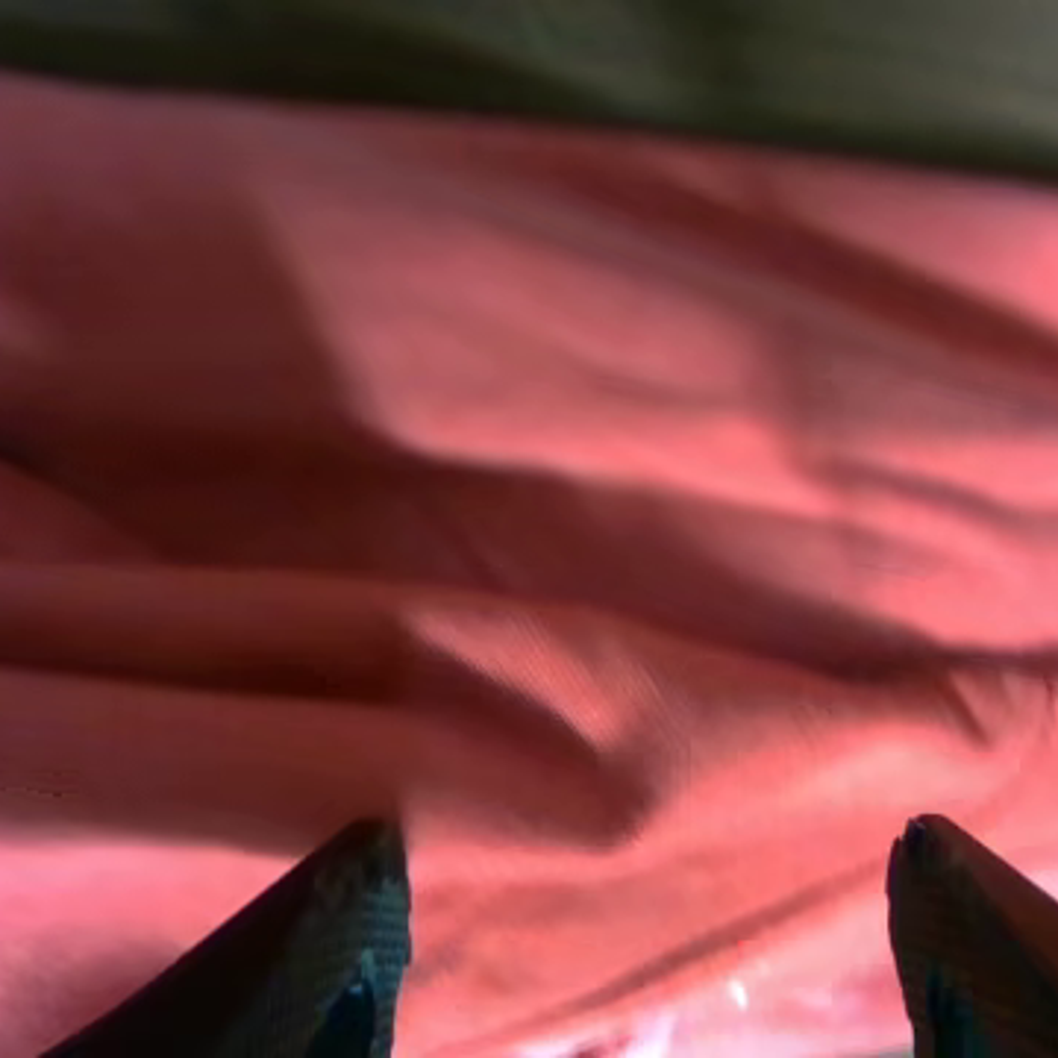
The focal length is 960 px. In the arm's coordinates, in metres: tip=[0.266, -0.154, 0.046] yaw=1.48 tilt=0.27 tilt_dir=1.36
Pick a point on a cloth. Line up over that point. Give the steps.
Cloth: pixel (648, 509)
Going straight down, the gripper lands at: (581, 686)
Offset right in the picture ≈ 0.013 m
Offset up in the picture ≈ 0.014 m
Picture right, in the arm's axes = (cos(yaw), sin(yaw)) = (cos(1.48), sin(1.48)) = (0.091, 0.996)
Picture up, in the arm's axes = (-sin(yaw), cos(yaw)) = (-0.996, 0.091)
Move = offset right × picture right + offset up × picture up = 0.013 × (0.091, 0.996) + 0.014 × (-0.996, 0.091) = (-0.013, 0.014) m
Target = tip + move = (0.266, -0.154) + (-0.013, 0.014) = (0.253, -0.140) m
Distance to move = √((-0.013)² + 0.014²) = 0.019 m
Already lined up (within 0.02 m)? 0.019 < 0.02, so yes
